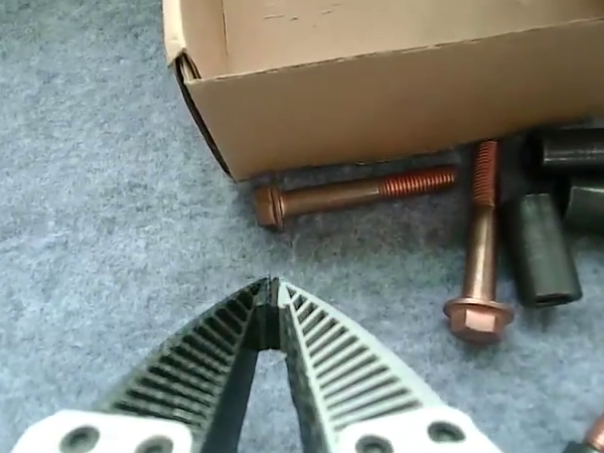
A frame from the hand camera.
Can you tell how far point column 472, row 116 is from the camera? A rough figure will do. 15 centimeters
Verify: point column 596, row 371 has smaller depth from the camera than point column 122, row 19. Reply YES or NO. YES
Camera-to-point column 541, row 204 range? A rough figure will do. 14 centimeters
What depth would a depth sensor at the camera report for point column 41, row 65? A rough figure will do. 19 centimeters
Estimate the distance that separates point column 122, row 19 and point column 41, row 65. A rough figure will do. 4 centimeters
